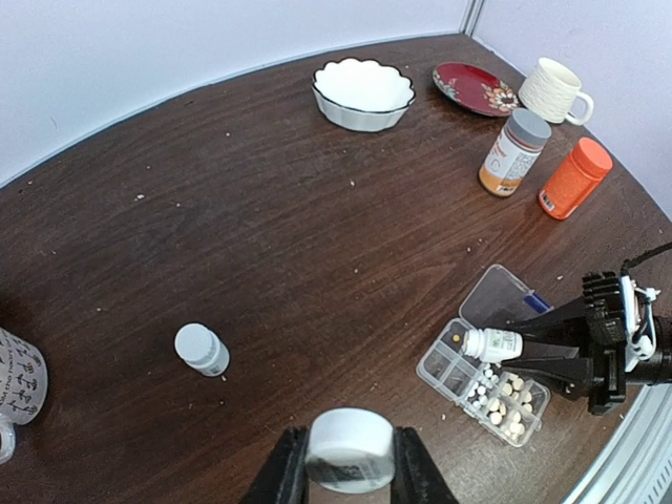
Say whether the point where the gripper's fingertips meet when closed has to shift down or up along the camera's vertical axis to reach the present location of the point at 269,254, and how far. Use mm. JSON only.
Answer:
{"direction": "up", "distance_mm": 61}

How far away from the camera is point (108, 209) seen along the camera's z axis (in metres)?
0.351

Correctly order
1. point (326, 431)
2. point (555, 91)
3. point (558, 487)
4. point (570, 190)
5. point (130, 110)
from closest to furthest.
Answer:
1. point (326, 431)
2. point (558, 487)
3. point (570, 190)
4. point (130, 110)
5. point (555, 91)

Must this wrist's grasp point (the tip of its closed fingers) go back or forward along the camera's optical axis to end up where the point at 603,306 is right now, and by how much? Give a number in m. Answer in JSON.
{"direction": "forward", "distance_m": 0.075}

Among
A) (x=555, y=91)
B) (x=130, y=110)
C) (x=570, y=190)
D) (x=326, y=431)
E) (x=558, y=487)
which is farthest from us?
(x=555, y=91)

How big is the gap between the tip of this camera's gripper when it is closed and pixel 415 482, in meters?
0.032

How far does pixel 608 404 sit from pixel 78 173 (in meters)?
0.626

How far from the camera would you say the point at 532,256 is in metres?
0.381

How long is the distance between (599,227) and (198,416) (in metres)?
0.548

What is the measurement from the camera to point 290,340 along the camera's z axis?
30.6 centimetres

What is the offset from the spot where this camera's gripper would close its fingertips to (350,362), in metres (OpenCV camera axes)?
(0.003, 0.035, 0.209)

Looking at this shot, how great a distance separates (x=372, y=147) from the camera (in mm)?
436

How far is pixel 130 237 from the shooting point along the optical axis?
0.337 m

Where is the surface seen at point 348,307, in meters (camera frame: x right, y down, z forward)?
(0.002, 0.042, 0.328)

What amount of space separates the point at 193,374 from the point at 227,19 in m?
0.490

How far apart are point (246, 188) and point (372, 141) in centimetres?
17.4

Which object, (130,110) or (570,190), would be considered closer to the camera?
(570,190)

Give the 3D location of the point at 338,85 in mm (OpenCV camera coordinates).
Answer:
(-10, -251, 461)

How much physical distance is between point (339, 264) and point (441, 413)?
17.2 cm

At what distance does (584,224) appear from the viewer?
0.420m

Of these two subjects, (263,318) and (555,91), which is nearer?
(263,318)

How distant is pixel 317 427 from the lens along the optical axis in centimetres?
8.5

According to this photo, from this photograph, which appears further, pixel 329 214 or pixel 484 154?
pixel 484 154

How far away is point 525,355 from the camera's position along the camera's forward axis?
0.328 m

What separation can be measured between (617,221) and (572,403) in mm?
315

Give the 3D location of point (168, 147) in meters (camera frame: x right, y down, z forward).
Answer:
(-0.231, -0.149, 0.405)

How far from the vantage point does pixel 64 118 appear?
1.247 feet
